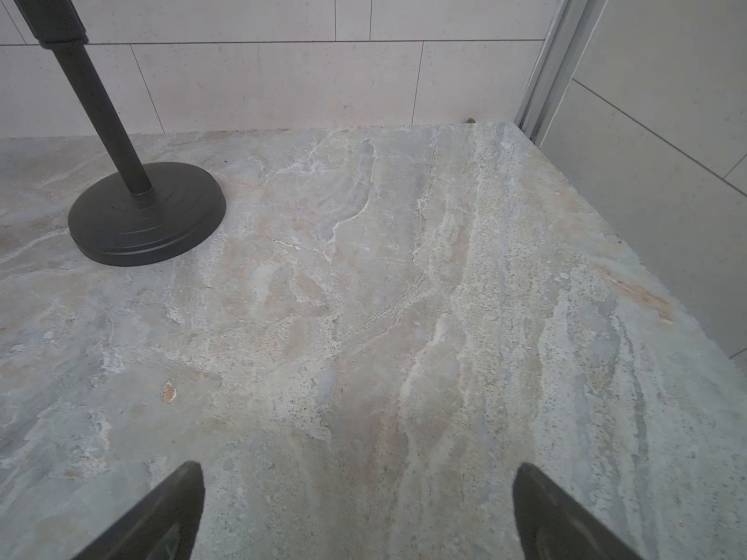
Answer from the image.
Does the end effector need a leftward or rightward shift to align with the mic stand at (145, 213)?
Left for the mic stand at (145, 213).
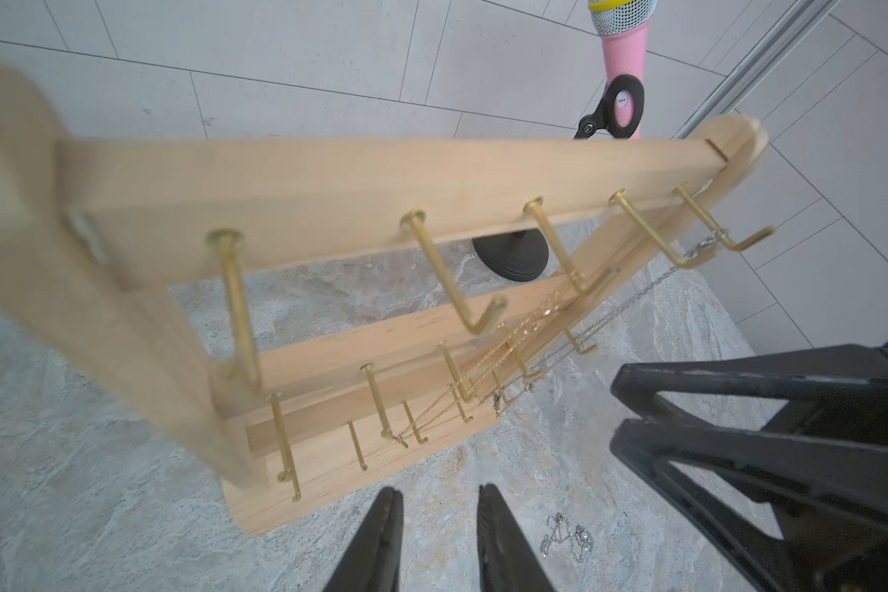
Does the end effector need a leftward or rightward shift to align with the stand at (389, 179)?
Left for the stand at (389, 179).
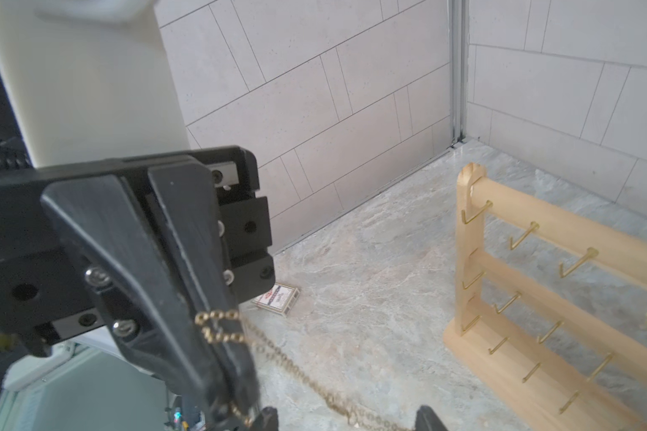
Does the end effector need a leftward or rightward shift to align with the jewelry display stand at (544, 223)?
Right for the jewelry display stand at (544, 223).
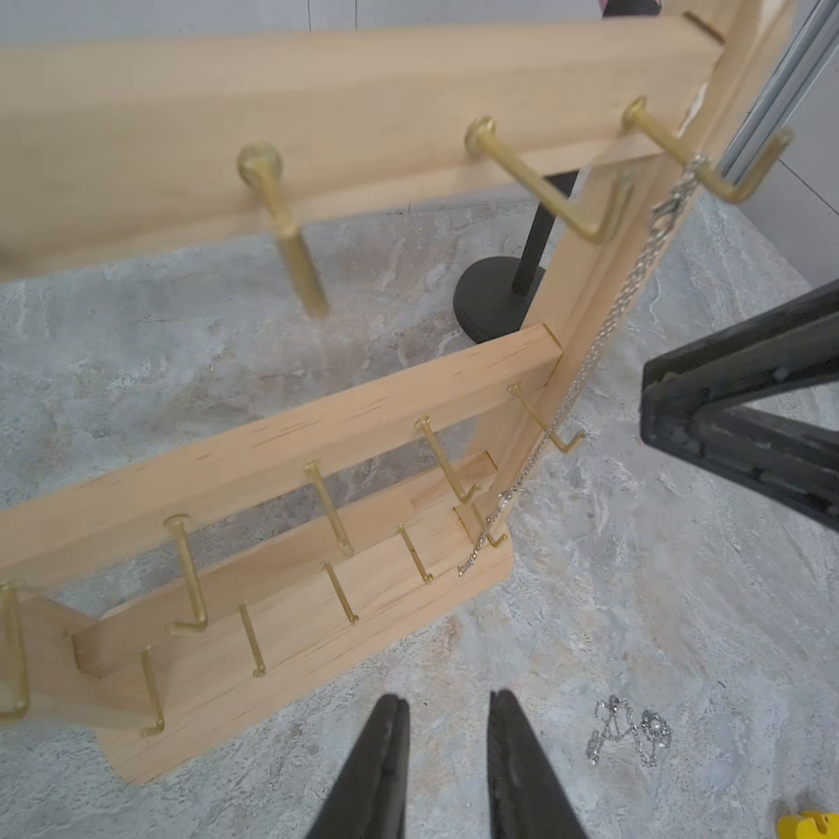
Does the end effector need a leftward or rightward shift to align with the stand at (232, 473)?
Left for the stand at (232, 473).
